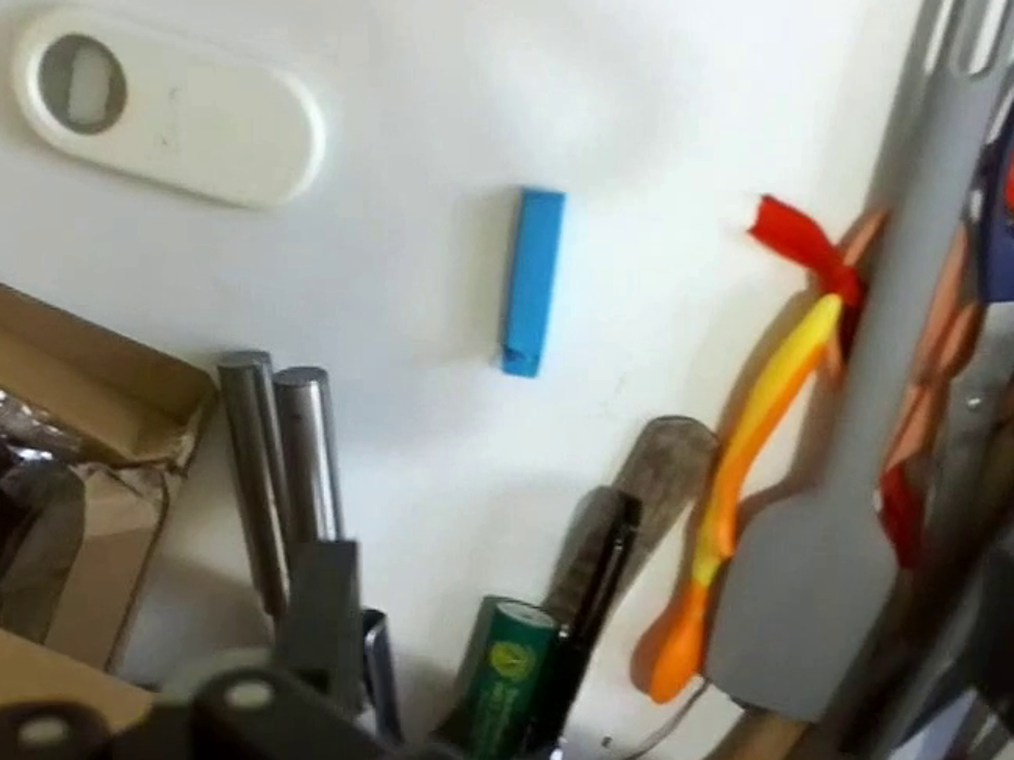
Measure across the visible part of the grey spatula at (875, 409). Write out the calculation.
Physical size ≈ 22.2 cm
Opposite edges: (760, 707), (1002, 82)
Apparent size = sqrt((1002 - 760)^2 + (707 - 82)^2) = 670 px
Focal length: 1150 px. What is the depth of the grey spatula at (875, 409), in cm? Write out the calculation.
Distance from the camera = focal length * physical size / apparent size = 1150 * 22.2 / 670 = 38.1 cm
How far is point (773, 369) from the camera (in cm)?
37.5
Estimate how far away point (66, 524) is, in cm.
38.2
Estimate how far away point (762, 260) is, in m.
0.375
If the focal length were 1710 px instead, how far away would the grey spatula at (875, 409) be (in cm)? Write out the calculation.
Distance from the camera = focal length * physical size / apparent size = 1710 * 22.2 / 670 = 56.7 cm
